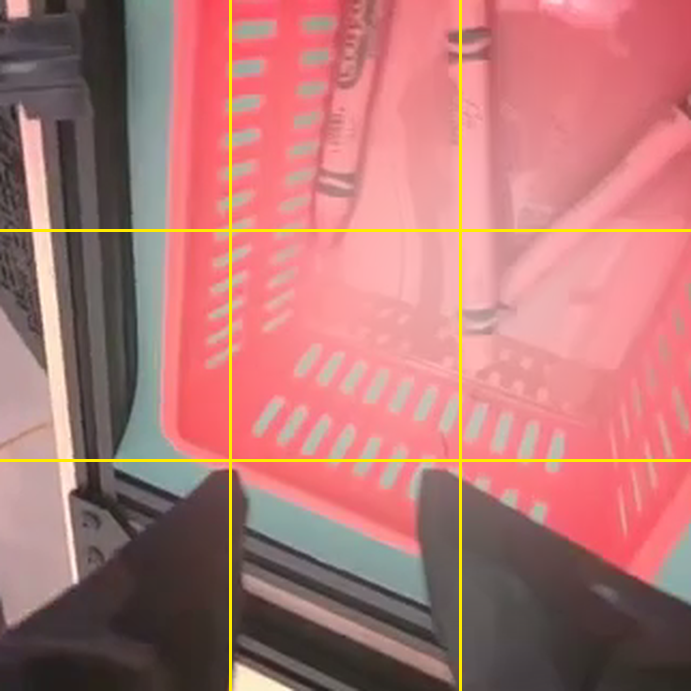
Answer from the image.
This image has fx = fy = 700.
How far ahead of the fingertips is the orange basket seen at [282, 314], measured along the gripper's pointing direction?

approximately 103 millimeters

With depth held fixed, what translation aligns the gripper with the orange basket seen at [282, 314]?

left: 6 millimeters, then up: 5 millimeters

